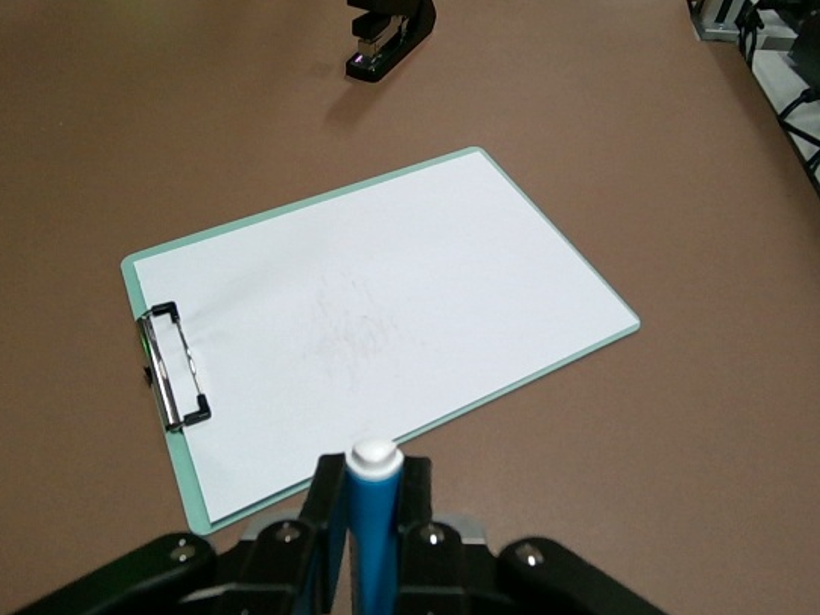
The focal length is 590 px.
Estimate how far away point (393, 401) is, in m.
0.358
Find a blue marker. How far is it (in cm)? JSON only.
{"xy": [373, 464], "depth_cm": 14.9}
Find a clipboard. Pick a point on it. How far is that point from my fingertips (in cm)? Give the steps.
Where the fingertips would meet: pixel (377, 495), depth ~ 16.4 cm
Clipboard: pixel (379, 305), depth ~ 40.5 cm
Ahead = object depth - fingertip depth = 40.5 - 16.4 = 24.1 cm
Right of the fingertips ~ -1.4 cm
Down from the fingertips ~ -4.3 cm
Straight-line distance = sqrt(ahead**2 + right**2 + down**2) = sqrt(24.1**2 + (-1.4)**2 + (-4.3)**2) = 24.5 cm
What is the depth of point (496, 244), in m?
0.446
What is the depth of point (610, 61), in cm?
62.9
